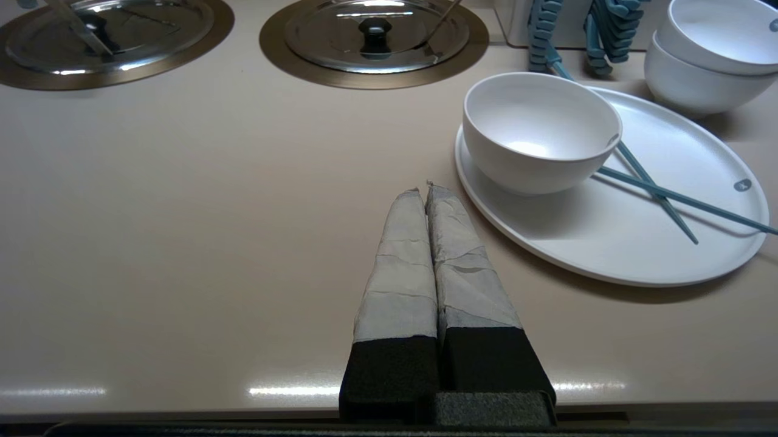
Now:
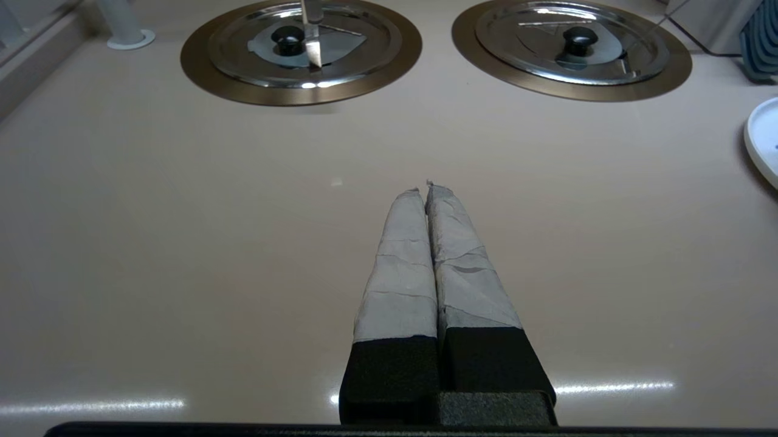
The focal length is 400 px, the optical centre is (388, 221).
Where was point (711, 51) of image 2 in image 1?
[509, 42]
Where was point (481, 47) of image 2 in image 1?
[285, 37]
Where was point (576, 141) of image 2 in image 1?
[308, 127]
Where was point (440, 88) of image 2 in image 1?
[216, 76]
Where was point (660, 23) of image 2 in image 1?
[483, 15]
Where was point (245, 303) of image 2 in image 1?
out of view
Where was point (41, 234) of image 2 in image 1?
out of view
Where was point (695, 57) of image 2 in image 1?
[492, 47]
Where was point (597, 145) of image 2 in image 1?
[325, 131]
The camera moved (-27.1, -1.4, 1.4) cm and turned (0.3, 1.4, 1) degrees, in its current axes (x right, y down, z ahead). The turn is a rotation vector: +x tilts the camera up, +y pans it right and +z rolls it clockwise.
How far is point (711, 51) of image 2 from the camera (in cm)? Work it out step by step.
In image 1: (509, 42)
Lens distortion: small
Corrected for the turn = (509, 42) rotated by (-0.3, -1.4, -1) degrees = (495, 44)
Parallax in x = 495 − 711 = -216 px
Pixels from centre = 495 − 388 = 107 px
Depth = (focal length × move right − pixels from centre × move ahead) ÷ parallax = (400 × (-27.1) − 107 × 1.4) ÷ (-216) = (-10840 − 149.8) ÷ (-216) = -10989.8 ÷ (-216) = 50.9 cm
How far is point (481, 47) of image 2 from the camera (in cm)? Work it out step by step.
In image 1: (285, 37)
Lens distortion: small
Corrected for the turn = (285, 37) rotated by (-0.3, -1.4, -1) degrees = (272, 40)
Parallax in x = 272 − 481 = -209 px
Pixels from centre = 272 − 388 = -116 px
Depth = (focal length × move right − pixels from centre × move ahead) ÷ parallax = (400 × (-27.1) − (-116) × 1.4) ÷ (-209) = (-10840 − (-162.4)) ÷ (-209) = -10677.6 ÷ (-209) = 51.1 cm
